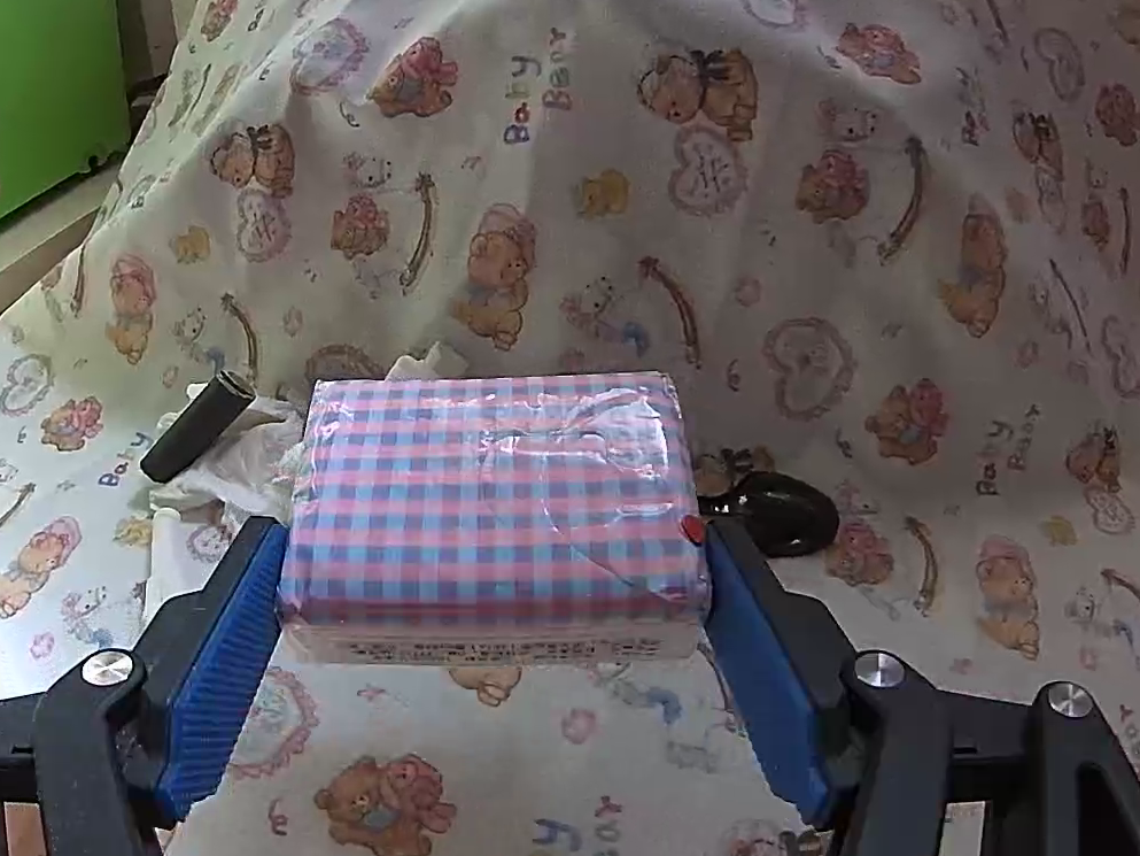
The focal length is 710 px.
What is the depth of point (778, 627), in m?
0.08
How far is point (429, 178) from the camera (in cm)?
24.6
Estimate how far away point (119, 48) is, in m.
0.47
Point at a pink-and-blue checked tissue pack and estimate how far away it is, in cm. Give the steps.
Location: (504, 519)
Edges: (291, 525), (693, 515)
Size in pixels = √((693 − 291)² + (525 − 515)²) = 402 px
Real size ≈ 6.8 cm
Depth = focal length × real size ÷ size in pixels = 710 × 6.8 ÷ 402 = 12.0 cm
